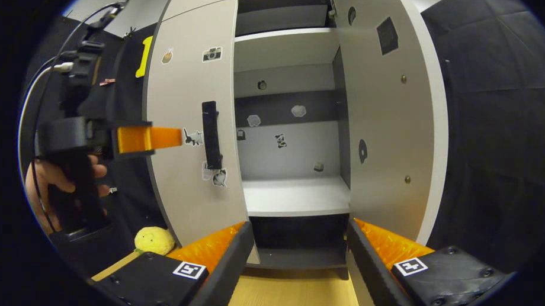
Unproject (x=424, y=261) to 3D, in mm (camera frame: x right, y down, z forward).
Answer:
(71, 65, 56)

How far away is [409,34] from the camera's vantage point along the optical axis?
0.09m

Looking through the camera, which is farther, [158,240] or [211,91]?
[158,240]

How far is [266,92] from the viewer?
631 millimetres

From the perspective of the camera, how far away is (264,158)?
2.228ft

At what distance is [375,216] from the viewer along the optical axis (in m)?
0.22

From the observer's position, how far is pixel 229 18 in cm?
35.3

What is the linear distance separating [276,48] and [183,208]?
528mm

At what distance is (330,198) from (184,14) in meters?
0.69

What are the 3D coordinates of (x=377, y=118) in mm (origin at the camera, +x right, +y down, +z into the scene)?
(127, -47, 202)

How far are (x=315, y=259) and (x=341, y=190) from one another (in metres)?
0.24

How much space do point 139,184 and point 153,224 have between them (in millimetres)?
256

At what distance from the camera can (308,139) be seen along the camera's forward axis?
0.63 m

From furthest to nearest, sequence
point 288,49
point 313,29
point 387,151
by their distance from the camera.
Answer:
point 288,49 > point 313,29 > point 387,151

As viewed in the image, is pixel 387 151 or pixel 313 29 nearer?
pixel 387 151

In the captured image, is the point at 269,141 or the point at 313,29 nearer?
the point at 313,29

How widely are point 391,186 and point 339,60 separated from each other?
429 mm

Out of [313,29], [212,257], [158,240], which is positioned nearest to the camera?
[212,257]

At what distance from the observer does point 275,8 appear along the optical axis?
42.0 cm

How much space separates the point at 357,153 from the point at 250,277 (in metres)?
0.56

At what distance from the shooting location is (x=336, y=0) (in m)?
0.25

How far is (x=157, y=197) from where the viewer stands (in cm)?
41.0

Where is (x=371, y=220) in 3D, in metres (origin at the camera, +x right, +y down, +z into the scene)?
(0.141, 0.117, 0.236)
